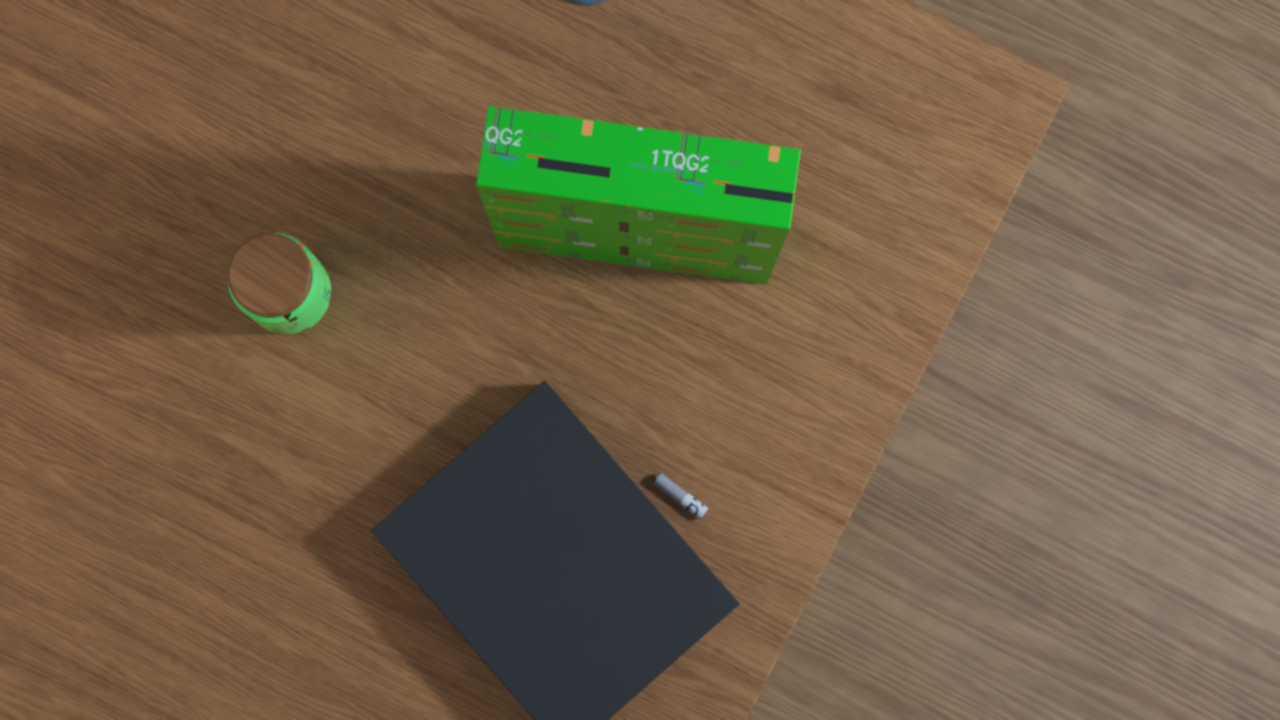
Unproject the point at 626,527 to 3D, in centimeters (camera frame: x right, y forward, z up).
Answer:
(-1.0, 194.7, -12.2)

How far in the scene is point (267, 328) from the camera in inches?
77.73

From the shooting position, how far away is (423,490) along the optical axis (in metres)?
1.95

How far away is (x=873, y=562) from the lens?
8.883 feet

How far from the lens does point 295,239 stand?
6.279 feet

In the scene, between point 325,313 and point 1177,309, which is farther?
point 1177,309

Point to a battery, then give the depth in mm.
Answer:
(680, 496), 1976 mm

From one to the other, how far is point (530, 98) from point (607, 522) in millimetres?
329

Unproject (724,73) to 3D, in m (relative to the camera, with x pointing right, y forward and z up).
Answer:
(0.064, 2.016, 0.217)

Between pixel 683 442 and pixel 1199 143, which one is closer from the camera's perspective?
pixel 683 442

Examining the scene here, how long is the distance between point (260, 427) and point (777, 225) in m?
0.49

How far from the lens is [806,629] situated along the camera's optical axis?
8.862 ft

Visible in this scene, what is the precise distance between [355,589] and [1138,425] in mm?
1039

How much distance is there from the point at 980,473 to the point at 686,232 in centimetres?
100.3

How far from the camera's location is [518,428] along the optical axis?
1.95 m

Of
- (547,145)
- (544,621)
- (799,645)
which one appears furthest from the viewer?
(799,645)

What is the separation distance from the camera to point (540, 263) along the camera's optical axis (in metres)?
2.00

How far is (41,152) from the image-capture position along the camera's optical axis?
200.9 centimetres
